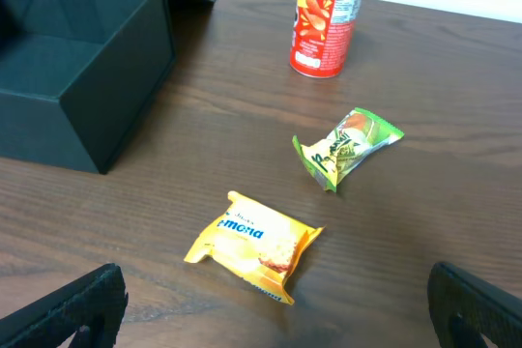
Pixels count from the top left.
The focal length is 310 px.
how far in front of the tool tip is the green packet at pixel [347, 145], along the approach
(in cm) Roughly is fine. About 17 centimeters
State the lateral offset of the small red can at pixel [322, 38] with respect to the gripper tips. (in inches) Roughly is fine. 2 inches right
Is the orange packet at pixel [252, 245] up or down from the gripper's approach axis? Down
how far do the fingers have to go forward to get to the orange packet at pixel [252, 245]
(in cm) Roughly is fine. About 9 centimeters
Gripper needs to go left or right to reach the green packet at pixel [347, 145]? Right
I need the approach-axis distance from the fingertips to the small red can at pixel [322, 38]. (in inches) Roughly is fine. About 11 inches
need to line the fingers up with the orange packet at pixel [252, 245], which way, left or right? Left
